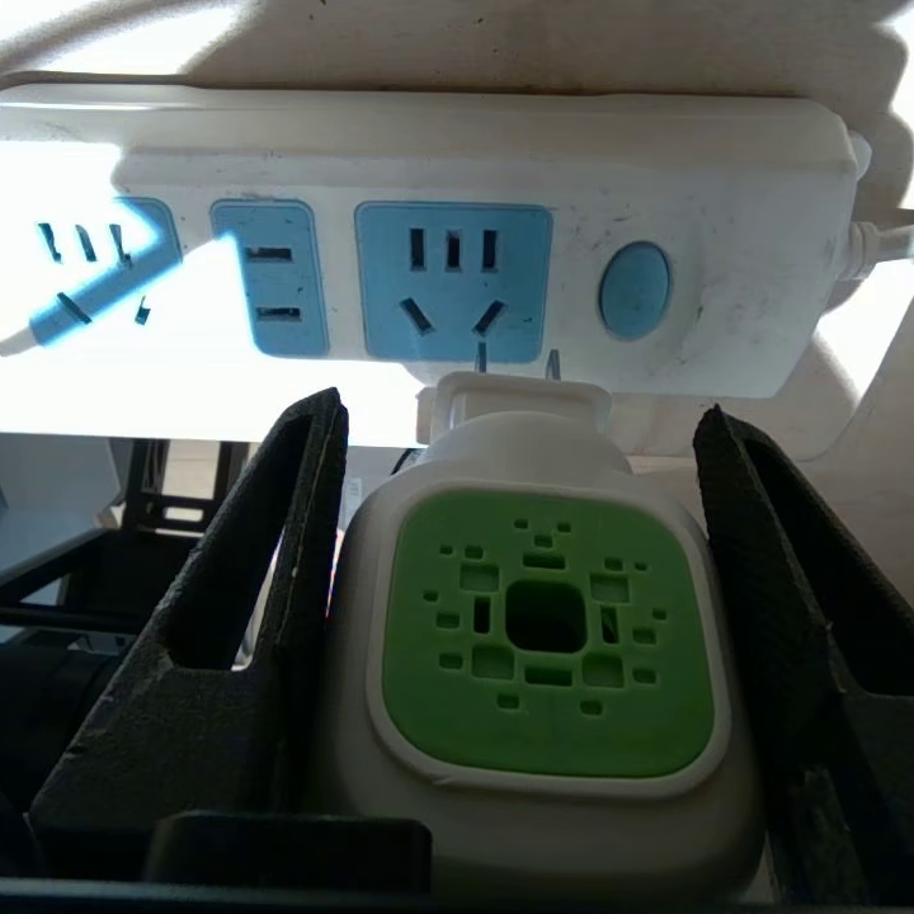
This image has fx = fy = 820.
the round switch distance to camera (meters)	0.15
